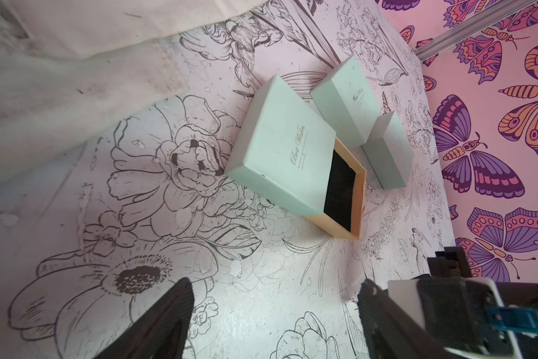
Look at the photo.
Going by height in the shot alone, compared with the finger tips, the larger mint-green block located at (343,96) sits higher.
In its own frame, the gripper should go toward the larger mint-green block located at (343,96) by 84 millimeters right and 58 millimeters up.
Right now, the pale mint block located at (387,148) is 287 millimeters from the gripper tips.
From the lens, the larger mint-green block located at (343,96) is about 252 millimeters away.
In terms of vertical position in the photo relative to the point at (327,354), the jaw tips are further up.
